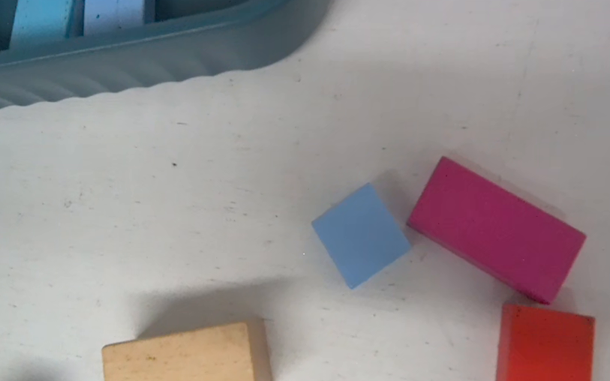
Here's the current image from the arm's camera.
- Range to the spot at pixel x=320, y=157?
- Roughly 0.226 m.
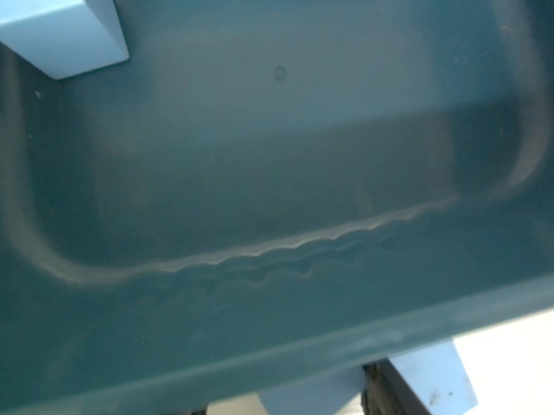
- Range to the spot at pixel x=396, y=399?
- Roughly 0.068 m.
